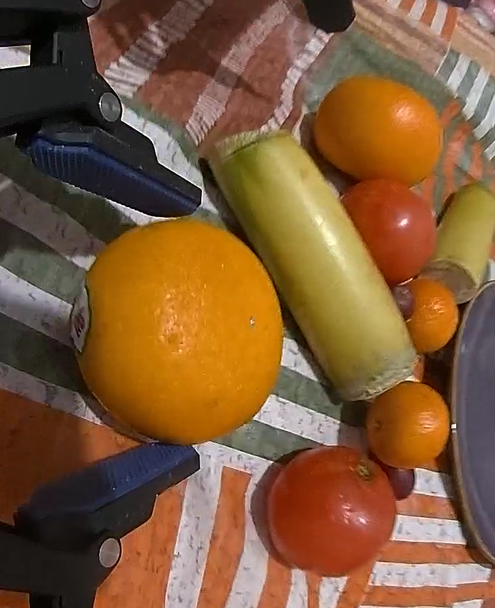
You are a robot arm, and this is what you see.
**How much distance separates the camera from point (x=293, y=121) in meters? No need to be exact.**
0.20 meters

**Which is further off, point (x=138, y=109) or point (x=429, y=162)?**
point (x=429, y=162)

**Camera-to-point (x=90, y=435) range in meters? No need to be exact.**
0.11 meters

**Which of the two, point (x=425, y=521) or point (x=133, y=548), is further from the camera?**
point (x=425, y=521)

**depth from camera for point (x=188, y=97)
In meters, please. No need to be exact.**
0.16 meters

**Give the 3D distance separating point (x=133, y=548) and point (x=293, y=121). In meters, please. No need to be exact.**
0.20 meters

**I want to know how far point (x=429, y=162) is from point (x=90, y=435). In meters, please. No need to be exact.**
0.19 meters

